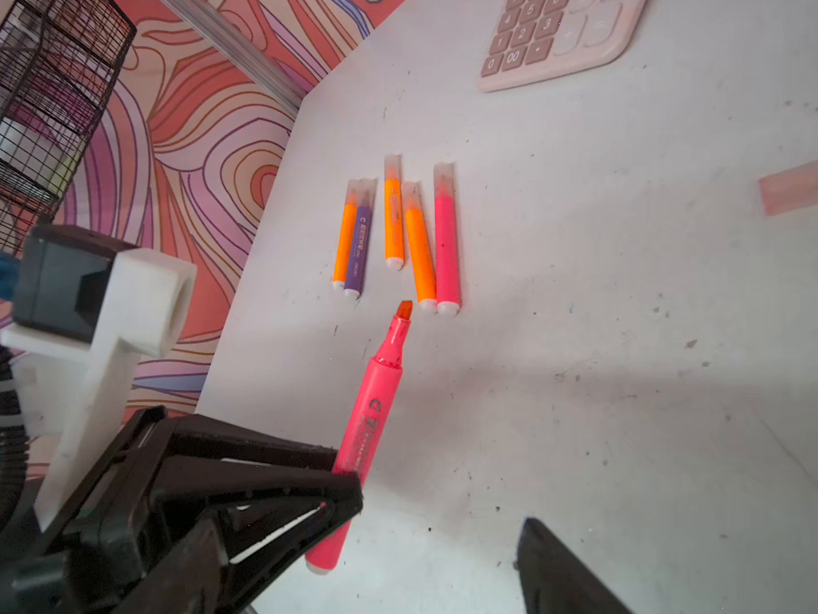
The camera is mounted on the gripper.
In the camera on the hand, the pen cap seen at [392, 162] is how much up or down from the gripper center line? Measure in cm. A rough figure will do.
up 5 centimetres
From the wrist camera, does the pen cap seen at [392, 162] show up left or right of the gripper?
right
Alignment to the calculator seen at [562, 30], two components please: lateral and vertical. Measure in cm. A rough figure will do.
right 14 centimetres, then up 14 centimetres
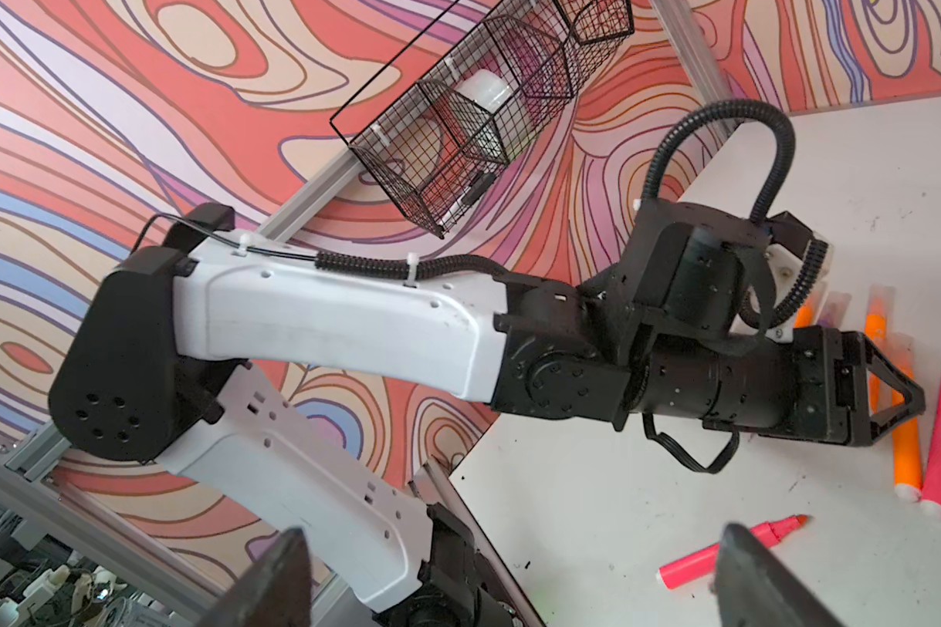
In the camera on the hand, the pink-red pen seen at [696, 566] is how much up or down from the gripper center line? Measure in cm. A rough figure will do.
down 30 centimetres
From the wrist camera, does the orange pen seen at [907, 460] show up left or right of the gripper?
right
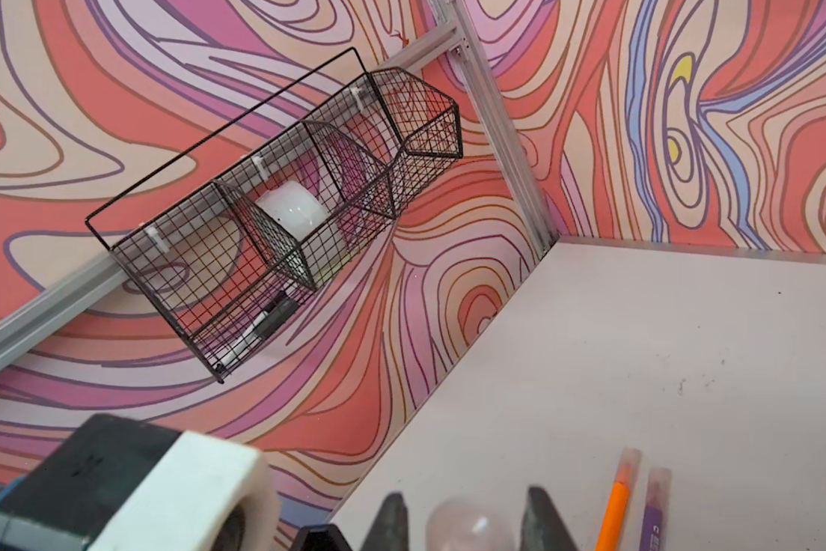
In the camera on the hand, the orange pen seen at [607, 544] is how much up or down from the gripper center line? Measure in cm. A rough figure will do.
down 33 centimetres
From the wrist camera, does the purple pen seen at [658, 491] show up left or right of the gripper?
right
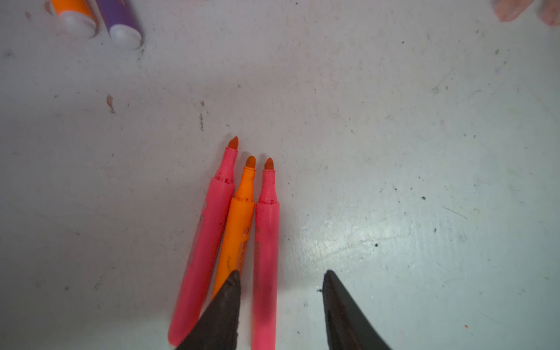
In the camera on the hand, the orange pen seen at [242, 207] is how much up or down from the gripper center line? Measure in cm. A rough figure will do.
up 2 centimetres
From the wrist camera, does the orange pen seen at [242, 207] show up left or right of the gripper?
left
